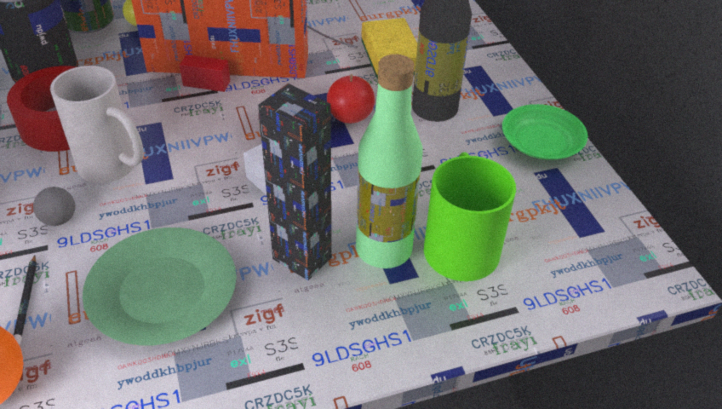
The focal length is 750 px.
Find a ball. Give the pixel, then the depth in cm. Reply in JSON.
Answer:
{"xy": [54, 206], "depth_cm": 77.4}

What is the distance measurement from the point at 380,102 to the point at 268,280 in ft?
0.745

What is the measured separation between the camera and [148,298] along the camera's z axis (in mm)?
731

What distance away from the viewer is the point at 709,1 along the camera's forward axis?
0.863 m

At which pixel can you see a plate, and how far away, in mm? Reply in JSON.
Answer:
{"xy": [159, 286], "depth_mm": 742}

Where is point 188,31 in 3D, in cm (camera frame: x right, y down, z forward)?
(-22.1, -22.1, 95.5)

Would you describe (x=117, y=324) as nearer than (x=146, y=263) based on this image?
Yes

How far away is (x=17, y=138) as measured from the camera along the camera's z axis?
2.955 ft

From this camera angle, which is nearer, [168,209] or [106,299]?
[106,299]

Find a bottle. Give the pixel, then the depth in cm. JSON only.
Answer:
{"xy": [389, 169], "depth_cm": 67.3}

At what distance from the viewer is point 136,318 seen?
71.4cm

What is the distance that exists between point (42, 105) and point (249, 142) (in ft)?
0.878

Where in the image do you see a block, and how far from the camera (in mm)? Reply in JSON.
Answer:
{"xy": [204, 72], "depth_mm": 959}

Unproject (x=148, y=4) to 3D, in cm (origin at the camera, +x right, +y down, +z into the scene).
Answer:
(-26.5, -24.9, 92.9)

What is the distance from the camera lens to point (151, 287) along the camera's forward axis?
74.1cm

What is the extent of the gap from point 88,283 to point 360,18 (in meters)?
0.584

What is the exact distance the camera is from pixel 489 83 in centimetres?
100.2

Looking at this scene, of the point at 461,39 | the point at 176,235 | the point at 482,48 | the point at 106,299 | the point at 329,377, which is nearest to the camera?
the point at 329,377

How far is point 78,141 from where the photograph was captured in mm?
806

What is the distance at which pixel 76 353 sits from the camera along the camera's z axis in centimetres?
69.0

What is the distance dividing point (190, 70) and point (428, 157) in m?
0.330
